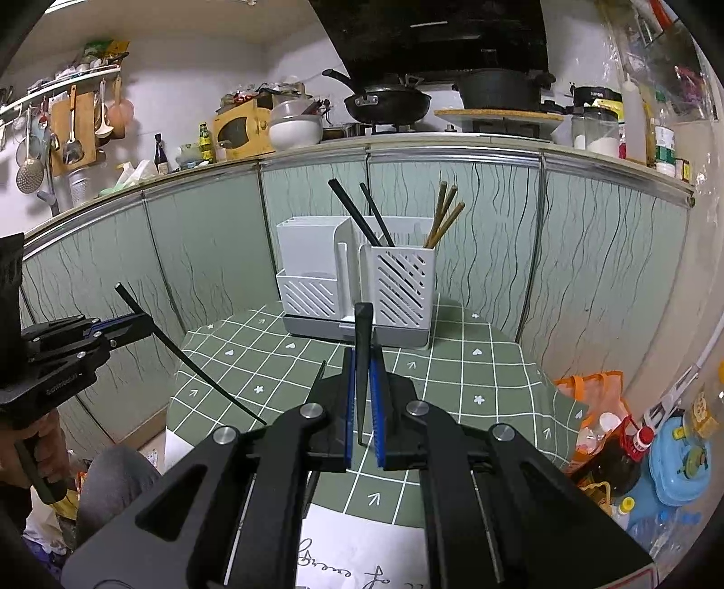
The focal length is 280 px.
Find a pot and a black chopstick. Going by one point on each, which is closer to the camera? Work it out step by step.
Pot: at (390, 103), depth ~ 76.2 cm
Black chopstick: at (333, 182), depth ~ 32.0 cm
Compare the depths: 32.0 < 76.2
Closer: black chopstick
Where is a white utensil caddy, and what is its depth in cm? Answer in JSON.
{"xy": [333, 268], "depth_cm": 39.9}
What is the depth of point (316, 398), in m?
0.090
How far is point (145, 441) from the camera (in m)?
0.655
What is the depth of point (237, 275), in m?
0.933
